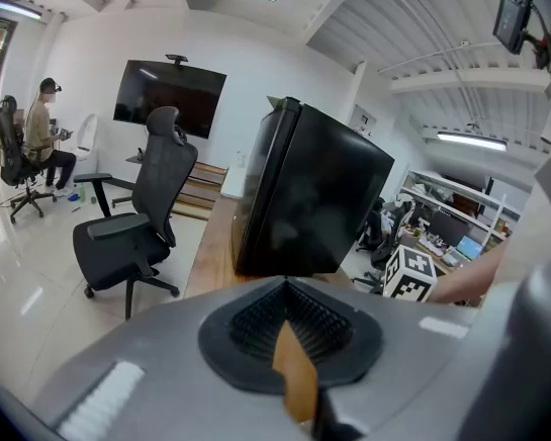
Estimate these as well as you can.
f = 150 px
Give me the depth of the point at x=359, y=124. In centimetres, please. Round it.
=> 174
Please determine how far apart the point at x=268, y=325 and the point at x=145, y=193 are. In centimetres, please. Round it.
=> 102
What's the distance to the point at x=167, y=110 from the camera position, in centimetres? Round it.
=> 55
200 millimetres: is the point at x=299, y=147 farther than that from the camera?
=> yes
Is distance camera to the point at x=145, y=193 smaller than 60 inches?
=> yes
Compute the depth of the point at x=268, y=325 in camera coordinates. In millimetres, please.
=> 92
